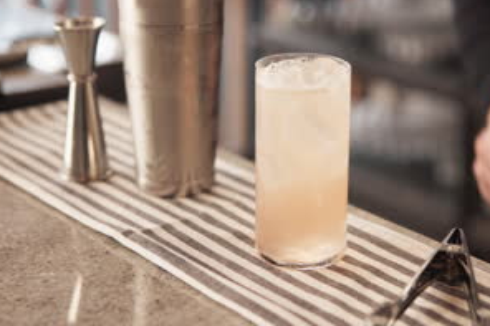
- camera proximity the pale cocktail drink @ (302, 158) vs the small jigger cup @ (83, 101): pale cocktail drink
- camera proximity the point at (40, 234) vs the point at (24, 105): point at (40, 234)
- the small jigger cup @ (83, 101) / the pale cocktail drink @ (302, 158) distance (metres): 0.221
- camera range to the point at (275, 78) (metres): 0.829
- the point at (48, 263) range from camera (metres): 0.827
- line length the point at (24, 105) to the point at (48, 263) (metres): 0.325
